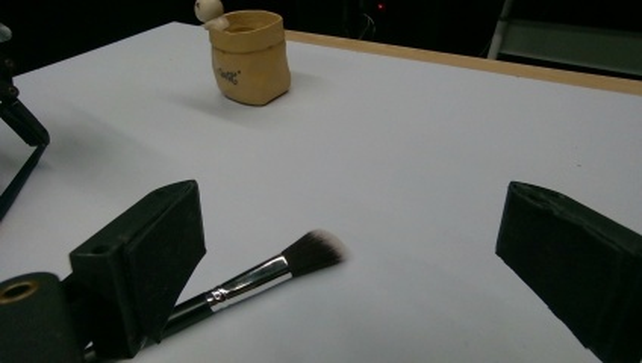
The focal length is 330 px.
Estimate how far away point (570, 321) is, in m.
0.073
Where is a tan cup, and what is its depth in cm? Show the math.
Pixel: (250, 56)
Opposite edges: (212, 63), (285, 53)
Size in the image = √((285 − 212)² + (63 − 53)²) = 74 px
Physical size ≈ 7.6 cm
Depth = focal length × physical size ÷ size in the image = 330 × 7.6 ÷ 74 = 33.9 cm
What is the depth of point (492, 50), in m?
1.469
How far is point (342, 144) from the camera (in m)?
0.287
